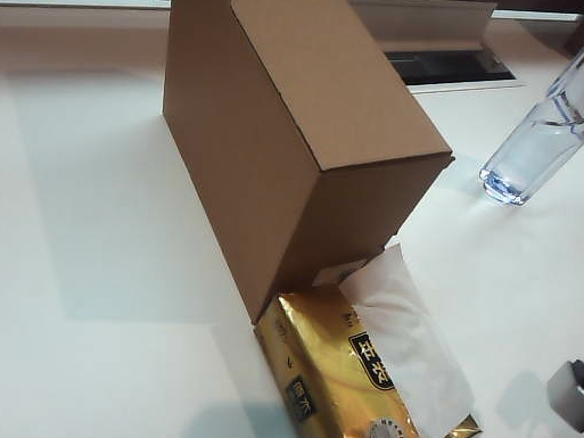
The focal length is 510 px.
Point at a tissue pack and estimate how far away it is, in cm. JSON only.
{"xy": [355, 429], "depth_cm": 31.3}
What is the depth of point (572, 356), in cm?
48.0
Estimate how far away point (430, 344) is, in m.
0.364
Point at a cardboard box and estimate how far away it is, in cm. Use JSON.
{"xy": [310, 150], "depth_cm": 26.5}
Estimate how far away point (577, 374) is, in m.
0.345
